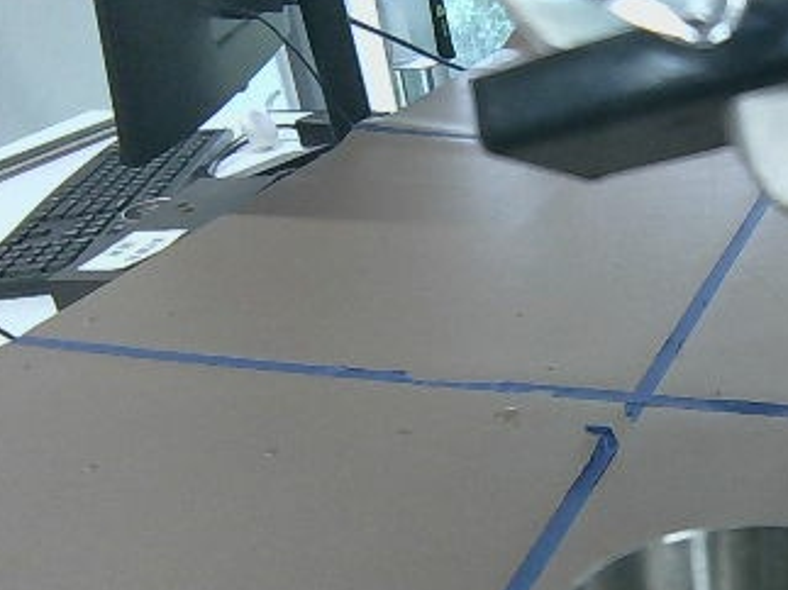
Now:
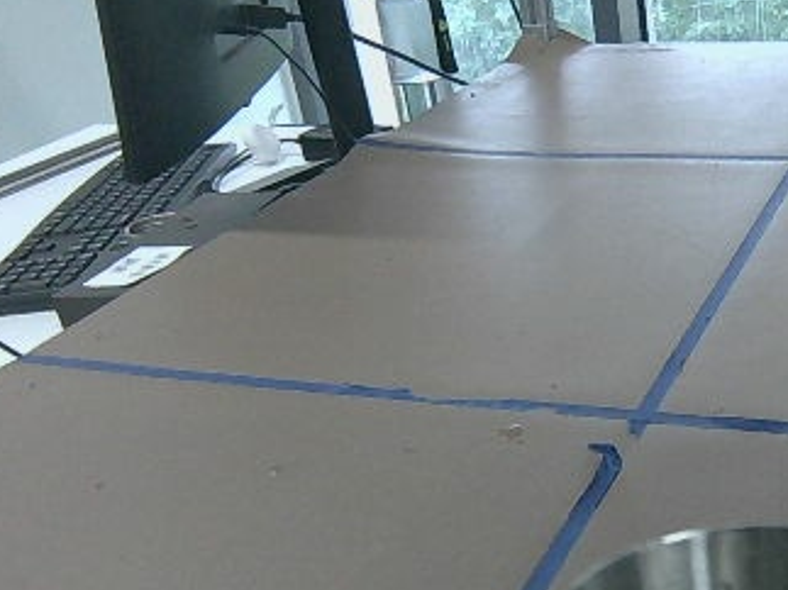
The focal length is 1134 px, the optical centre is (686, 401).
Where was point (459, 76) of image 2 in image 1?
[457, 62]
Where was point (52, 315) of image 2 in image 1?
[47, 299]
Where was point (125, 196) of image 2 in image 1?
[121, 181]
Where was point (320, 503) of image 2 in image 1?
[315, 484]
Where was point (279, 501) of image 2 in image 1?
[274, 482]
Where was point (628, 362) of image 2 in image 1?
[625, 345]
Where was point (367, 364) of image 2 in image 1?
[363, 347]
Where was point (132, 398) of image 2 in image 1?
[127, 380]
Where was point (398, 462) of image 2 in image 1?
[394, 443]
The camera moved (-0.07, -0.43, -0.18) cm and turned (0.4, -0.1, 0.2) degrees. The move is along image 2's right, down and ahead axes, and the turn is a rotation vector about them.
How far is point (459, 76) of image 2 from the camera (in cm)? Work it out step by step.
In image 1: (457, 62)
Lens distortion: small
Corrected for the turn = (457, 62) rotated by (-0.4, 0.1, -0.2) degrees = (458, 72)
Disparity in y = 72 − 76 = -4 px, too small to triangulate
Depth by eye ≈ 125.0 cm
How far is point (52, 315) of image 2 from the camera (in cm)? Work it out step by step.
In image 1: (47, 299)
Lens distortion: small
Corrected for the turn = (47, 299) rotated by (-0.4, 0.1, -0.2) degrees = (50, 309)
Disparity in y = 309 − 315 = -6 px, too small to triangulate
Depth by eye ≈ 99.7 cm
